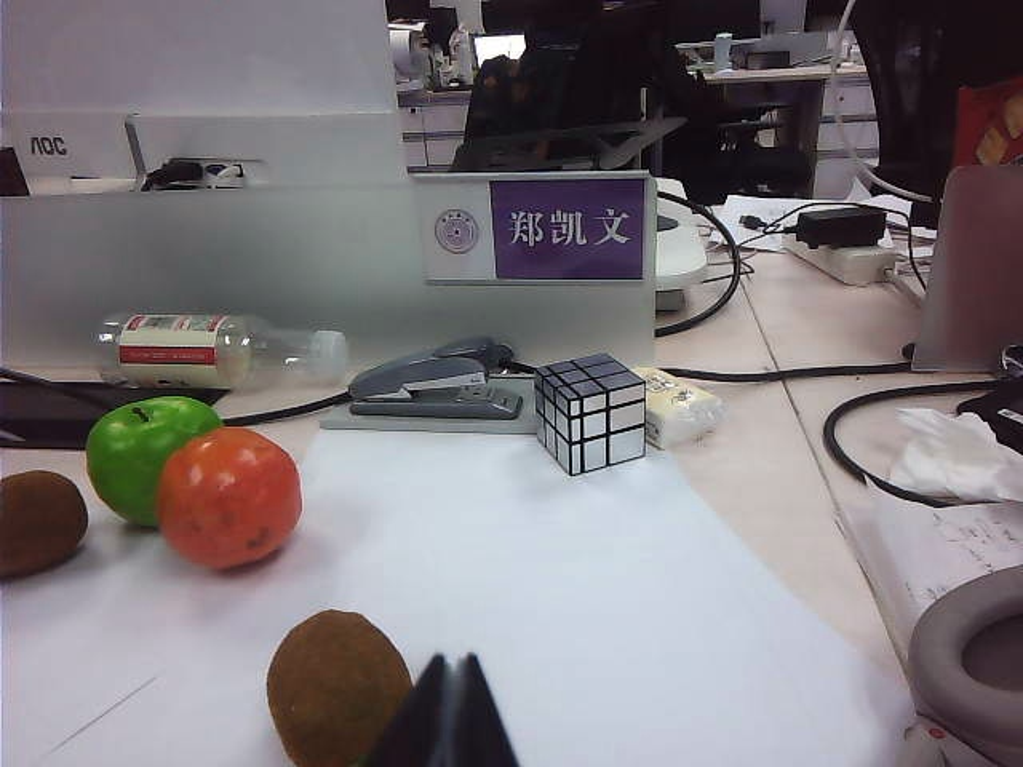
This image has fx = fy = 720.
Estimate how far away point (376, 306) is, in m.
0.636
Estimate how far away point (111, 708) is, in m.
0.335
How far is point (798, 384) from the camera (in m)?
0.592
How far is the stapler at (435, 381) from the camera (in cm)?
56.1
